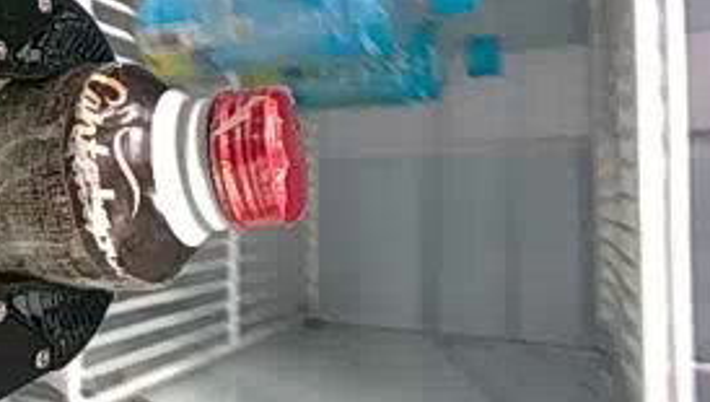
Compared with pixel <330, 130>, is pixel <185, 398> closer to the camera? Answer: Yes.
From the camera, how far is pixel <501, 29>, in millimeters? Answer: The depth is 558 mm.
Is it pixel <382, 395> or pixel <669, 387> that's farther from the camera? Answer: Pixel <382, 395> is farther.
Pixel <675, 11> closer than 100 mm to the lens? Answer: No.
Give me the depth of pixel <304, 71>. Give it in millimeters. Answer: It's roughly 443 mm from the lens.
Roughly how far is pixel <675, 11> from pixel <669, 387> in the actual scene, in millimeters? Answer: Estimated: 130 mm.
